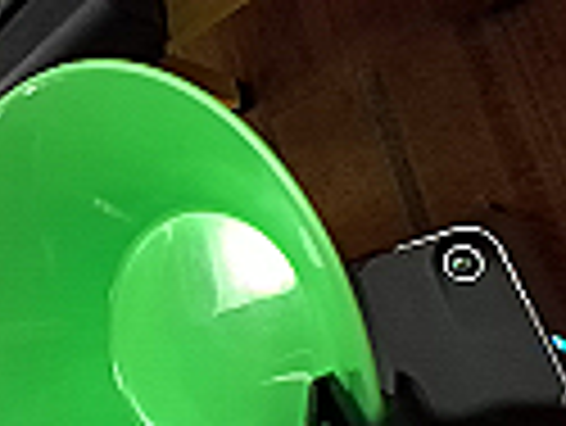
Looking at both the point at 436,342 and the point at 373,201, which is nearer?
the point at 436,342

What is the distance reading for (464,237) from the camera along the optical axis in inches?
23.80

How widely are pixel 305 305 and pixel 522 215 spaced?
0.80 metres

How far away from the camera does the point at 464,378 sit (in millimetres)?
592

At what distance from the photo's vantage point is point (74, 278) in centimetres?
19.1

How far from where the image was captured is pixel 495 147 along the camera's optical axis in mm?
819

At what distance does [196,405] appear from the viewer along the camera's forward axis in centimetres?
17.7

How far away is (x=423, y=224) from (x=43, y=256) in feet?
2.75

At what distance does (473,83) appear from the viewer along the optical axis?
32.89 inches

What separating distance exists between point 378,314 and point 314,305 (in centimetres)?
57.1

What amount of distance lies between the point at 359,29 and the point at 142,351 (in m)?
0.96

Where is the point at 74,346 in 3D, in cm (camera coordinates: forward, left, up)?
(19.0, 9.6, -6.2)

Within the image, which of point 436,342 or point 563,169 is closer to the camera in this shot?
point 436,342

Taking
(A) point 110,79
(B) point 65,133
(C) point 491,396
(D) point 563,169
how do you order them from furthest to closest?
(D) point 563,169 > (C) point 491,396 > (B) point 65,133 > (A) point 110,79

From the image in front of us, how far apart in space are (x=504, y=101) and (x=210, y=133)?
2.723ft

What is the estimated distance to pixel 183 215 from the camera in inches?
7.48

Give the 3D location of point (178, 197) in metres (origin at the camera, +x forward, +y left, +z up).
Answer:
(0.184, 0.047, 0.007)

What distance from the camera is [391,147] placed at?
93.6cm

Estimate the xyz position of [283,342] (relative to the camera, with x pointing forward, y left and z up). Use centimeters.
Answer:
(16.5, 0.0, -5.2)

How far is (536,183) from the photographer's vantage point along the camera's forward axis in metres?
0.78

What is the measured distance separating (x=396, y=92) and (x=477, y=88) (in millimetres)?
170

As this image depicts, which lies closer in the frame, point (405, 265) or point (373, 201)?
point (405, 265)

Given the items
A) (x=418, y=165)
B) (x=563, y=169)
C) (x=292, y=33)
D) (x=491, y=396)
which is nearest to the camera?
(x=491, y=396)
